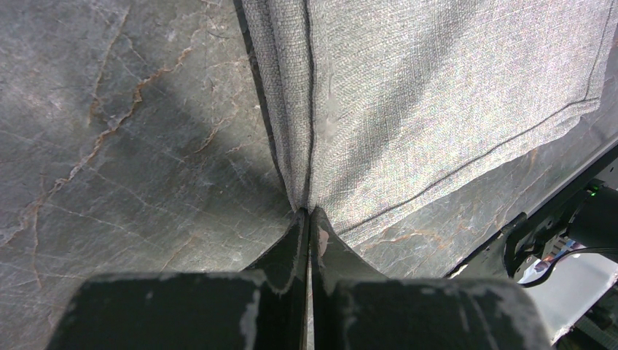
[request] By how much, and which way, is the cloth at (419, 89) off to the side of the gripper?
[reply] 5.3 cm to the right, more or less.
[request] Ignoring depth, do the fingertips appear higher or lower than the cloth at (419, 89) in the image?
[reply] The fingertips are lower in the image.
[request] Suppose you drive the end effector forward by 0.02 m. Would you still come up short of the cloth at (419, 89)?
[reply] yes
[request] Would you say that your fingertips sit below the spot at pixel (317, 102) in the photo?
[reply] Yes.
